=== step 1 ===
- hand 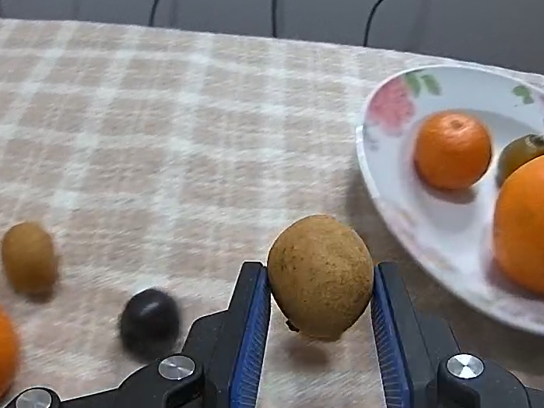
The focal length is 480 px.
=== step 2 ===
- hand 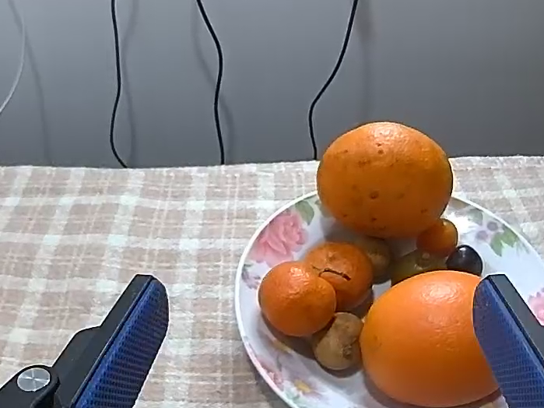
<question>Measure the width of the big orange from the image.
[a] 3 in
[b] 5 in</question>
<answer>[a] 3 in</answer>
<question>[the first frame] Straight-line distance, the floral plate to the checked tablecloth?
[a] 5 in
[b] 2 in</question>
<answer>[a] 5 in</answer>
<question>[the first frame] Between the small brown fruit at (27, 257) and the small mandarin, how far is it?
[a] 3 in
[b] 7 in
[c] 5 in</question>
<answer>[b] 7 in</answer>
